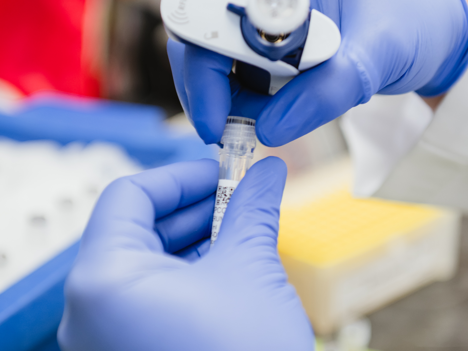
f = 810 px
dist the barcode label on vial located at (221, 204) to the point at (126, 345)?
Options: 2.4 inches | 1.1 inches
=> 2.4 inches
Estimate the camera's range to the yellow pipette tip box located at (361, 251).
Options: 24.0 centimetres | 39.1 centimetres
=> 39.1 centimetres
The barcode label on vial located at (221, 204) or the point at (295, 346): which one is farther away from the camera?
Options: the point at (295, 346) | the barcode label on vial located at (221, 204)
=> the barcode label on vial located at (221, 204)
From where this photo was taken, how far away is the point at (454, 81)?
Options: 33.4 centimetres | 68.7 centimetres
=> 33.4 centimetres
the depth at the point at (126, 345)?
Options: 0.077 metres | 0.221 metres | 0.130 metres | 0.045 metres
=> 0.221 metres
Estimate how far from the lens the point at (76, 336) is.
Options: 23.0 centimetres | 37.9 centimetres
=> 23.0 centimetres
